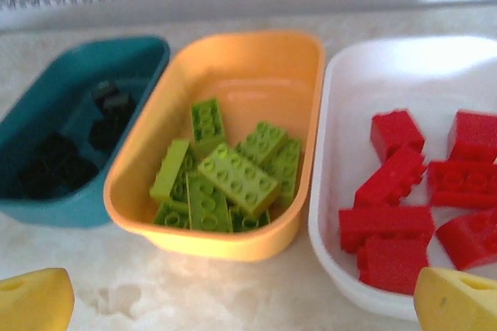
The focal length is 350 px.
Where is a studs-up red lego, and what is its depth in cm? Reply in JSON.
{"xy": [483, 238], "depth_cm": 23.9}
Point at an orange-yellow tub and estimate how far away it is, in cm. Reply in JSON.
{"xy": [264, 75], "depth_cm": 40.8}
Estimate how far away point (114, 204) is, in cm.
27.4
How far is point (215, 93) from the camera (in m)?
0.420
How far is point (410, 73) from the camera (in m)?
0.337
